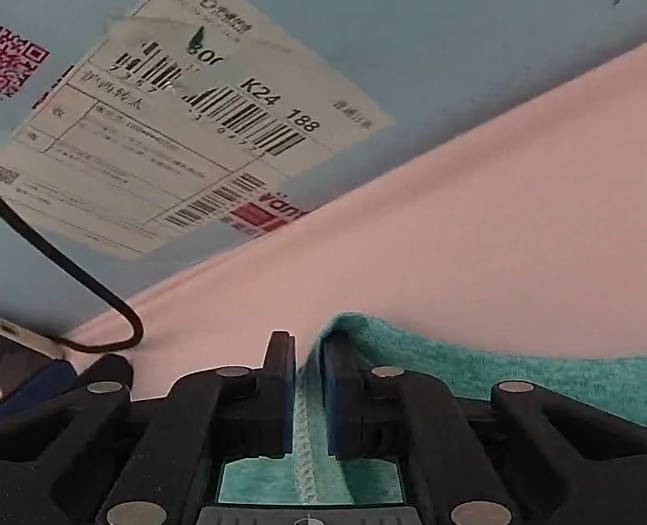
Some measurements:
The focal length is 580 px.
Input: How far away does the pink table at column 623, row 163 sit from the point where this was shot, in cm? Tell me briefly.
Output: I'd estimate 12.4 centimetres.
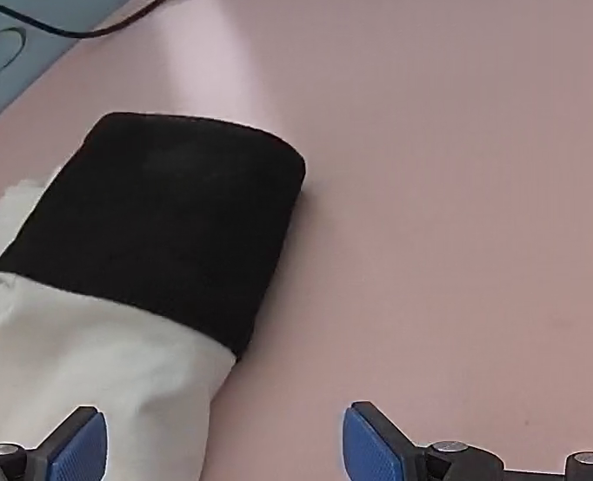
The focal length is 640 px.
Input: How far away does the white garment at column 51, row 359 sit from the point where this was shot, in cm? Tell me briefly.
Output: I'd estimate 20.9 centimetres.
